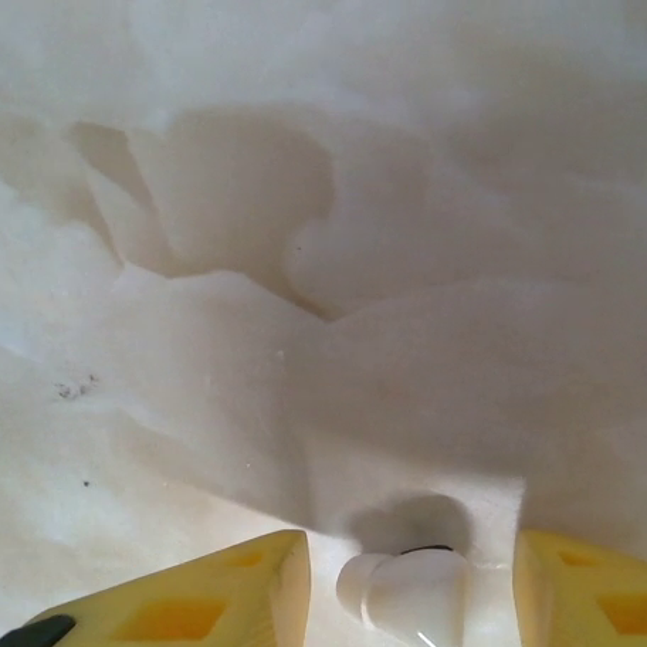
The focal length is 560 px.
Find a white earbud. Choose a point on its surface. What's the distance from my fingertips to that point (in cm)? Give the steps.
Where the fingertips would meet: at (412, 557), depth ~ 9.3 cm
White earbud: at (406, 595), depth ~ 8.7 cm
Ahead = object depth - fingertip depth = 8.7 - 9.3 = -0.6 cm
Right of the fingertips ~ -0.1 cm
Down from the fingertips ~ 0.4 cm
Total distance = sqrt(ahead**2 + right**2 + down**2) = sqrt((-0.6)**2 + (-0.1)**2 + 0.4**2) = 0.7 cm
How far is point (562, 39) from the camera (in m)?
0.07
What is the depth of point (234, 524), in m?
0.10
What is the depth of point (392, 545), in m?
0.10
